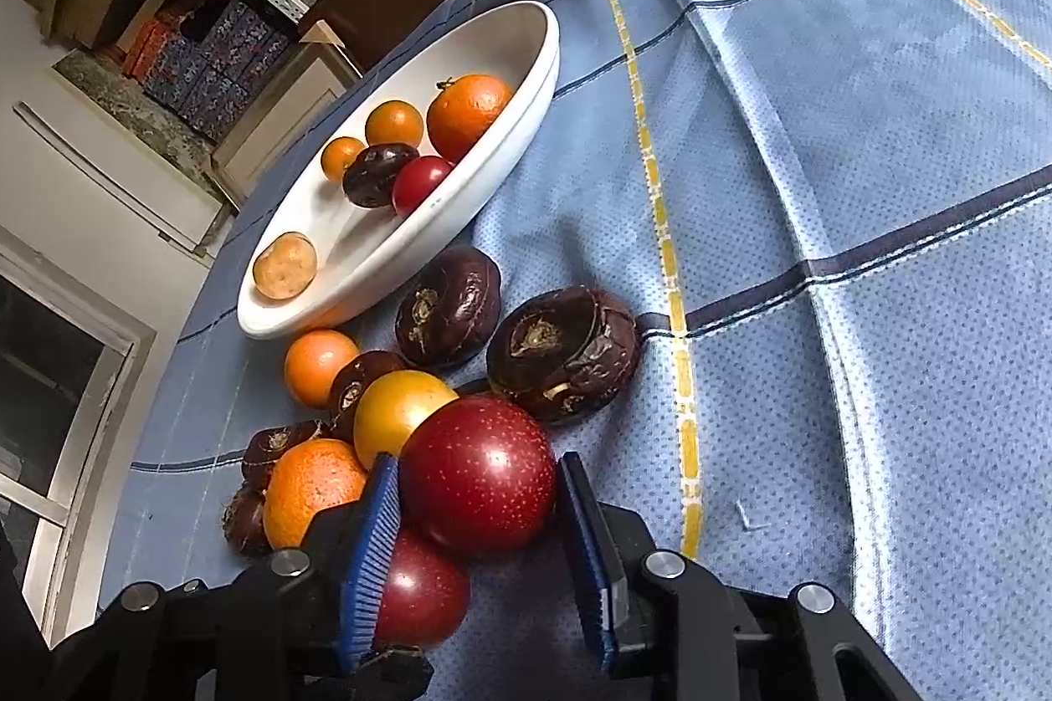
### Moving straight at a fixed speed, which of the dark fruit @ <567, 350> or the small red tomato @ <418, 180> would take the camera more seconds to touch?
the small red tomato

### Which side should I shove the blue checked cloth @ <803, 17> from, left or right, so it slides out of the frame across the closer side edge?
left

### Would the part of the blue checked cloth @ <803, 17> survive a crop that discards the right half of the image?
no

